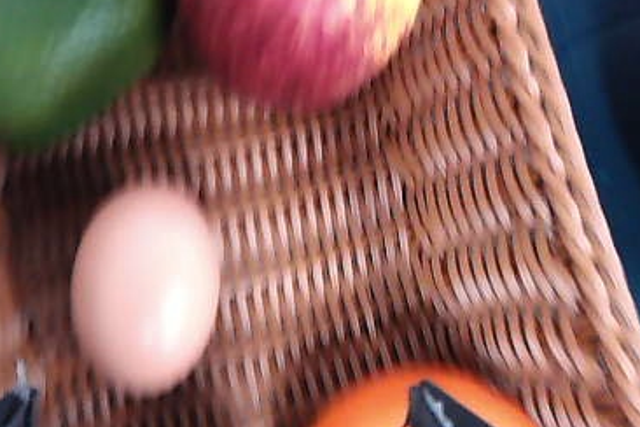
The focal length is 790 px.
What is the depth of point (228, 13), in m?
0.207
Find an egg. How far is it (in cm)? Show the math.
Position in the image: (147, 258)
Opposite edges: (130, 393), (159, 187)
Span in pixels = sqrt((159 - 130)**2 + (393 - 187)**2) = 208 px
True span ~ 6.0 cm
Distance = focal length * true span / span in pixels = 790 * 6.0 / 208 = 22.8 cm
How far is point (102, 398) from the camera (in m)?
0.253
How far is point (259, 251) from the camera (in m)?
0.262
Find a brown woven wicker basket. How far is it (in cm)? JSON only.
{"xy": [420, 223], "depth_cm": 26.2}
